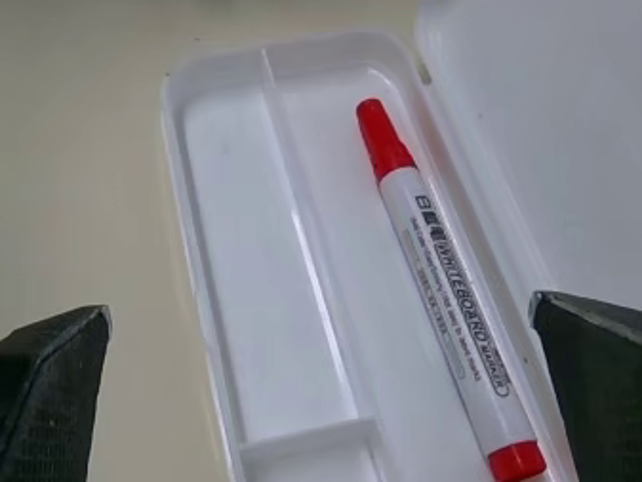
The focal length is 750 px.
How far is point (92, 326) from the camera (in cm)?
9.8
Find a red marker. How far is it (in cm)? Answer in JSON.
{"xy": [500, 421], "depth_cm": 19.9}
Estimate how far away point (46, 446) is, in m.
0.08
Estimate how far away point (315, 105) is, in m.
0.27
